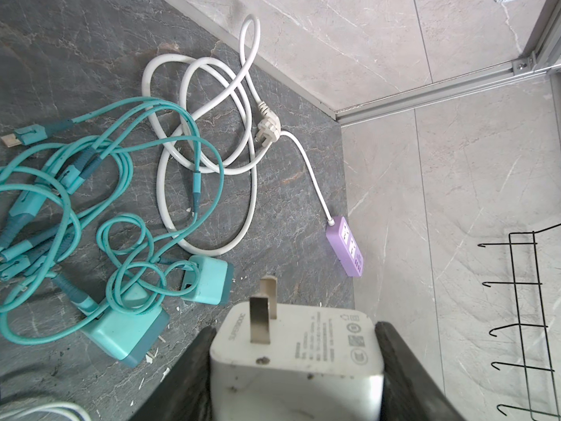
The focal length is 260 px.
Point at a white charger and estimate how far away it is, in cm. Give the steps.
Position in the image: (295, 365)
Edges: (210, 357), (382, 357)
Size in the image = 382 − 210 = 172 px
Real size ≈ 4.8 cm
Distance = focal length × real size ÷ size in the image = 260 × 4.8 ÷ 172 = 7.3 cm
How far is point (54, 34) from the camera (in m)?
0.196
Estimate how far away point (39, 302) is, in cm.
17.6
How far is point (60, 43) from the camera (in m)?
0.199
